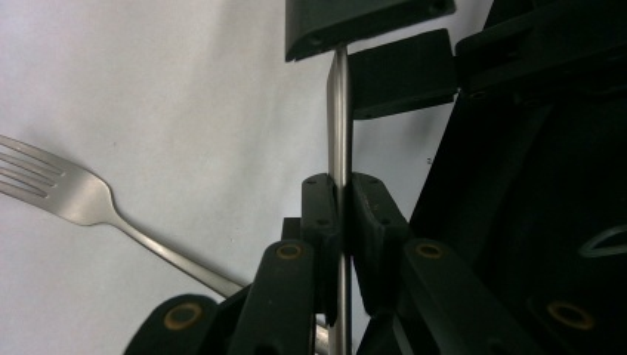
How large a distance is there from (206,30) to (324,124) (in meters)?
0.071

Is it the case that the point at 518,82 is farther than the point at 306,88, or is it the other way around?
the point at 306,88

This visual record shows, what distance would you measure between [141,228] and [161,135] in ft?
0.144

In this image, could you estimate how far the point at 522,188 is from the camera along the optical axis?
174 mm

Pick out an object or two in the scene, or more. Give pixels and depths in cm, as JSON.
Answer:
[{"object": "fork", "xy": [67, 193], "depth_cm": 14.3}]

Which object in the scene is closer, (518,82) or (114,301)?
(518,82)

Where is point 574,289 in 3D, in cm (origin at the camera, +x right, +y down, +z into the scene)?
(14.1, 6.0, 17.1)

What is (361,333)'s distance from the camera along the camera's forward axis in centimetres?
15.8

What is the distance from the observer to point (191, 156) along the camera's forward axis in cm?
14.9

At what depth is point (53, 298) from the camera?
14.3 cm

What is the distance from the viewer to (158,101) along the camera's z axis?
148 millimetres

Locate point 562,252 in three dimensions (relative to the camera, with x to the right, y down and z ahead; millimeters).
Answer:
(135, 40, 171)

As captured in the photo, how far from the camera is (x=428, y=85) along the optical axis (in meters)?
0.097

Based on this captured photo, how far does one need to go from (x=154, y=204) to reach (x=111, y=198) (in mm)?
19

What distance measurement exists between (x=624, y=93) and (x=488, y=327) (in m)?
0.104

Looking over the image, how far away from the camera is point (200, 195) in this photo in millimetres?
150

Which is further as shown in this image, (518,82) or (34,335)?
(34,335)

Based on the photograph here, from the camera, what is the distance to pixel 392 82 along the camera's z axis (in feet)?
0.326
